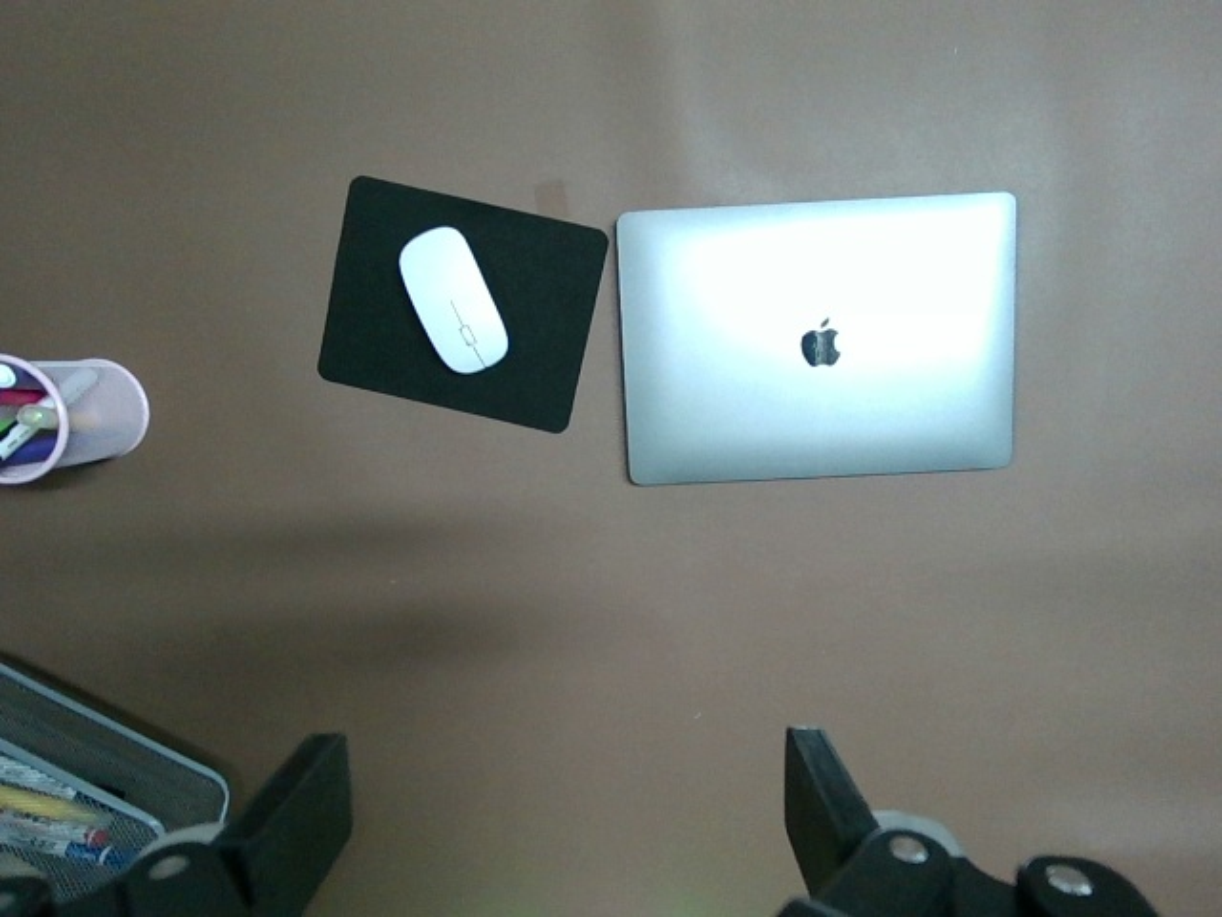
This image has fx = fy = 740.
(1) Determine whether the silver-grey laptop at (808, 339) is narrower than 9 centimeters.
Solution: no
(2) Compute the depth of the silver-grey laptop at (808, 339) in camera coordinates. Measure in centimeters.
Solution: 57.3
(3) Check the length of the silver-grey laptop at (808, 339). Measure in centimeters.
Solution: 30.2
